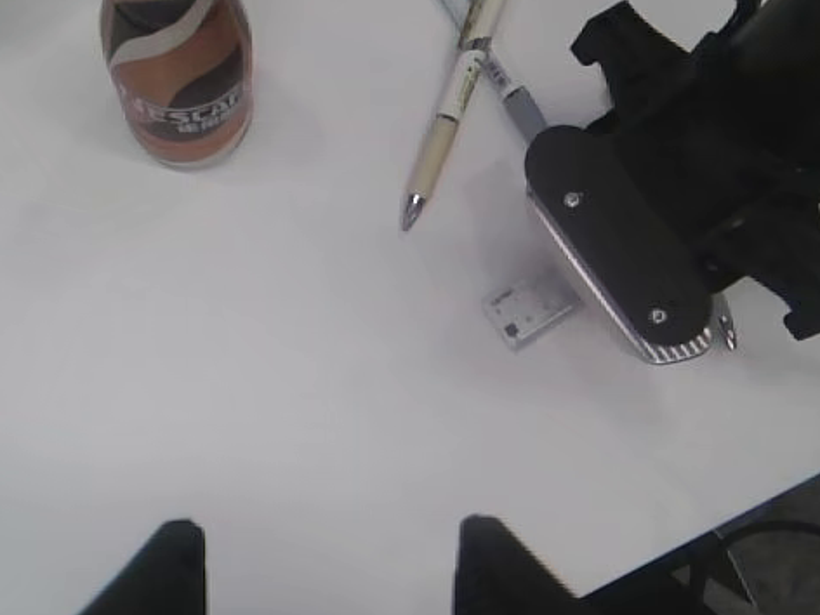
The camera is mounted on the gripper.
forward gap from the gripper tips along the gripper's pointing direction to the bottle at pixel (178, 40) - 22 cm
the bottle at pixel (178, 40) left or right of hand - left
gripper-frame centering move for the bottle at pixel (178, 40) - 5 cm to the left, then 7 cm up
